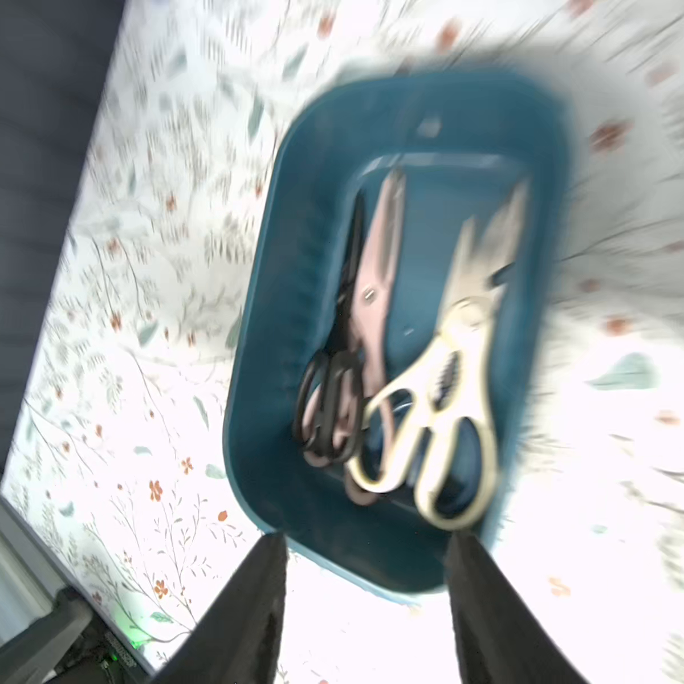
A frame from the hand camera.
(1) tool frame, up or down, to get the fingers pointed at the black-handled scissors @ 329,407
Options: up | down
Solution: down
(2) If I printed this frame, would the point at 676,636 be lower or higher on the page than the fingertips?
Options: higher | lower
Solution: lower
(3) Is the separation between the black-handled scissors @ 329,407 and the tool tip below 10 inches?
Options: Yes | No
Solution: Yes
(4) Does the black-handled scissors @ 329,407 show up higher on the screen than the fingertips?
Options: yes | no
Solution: yes
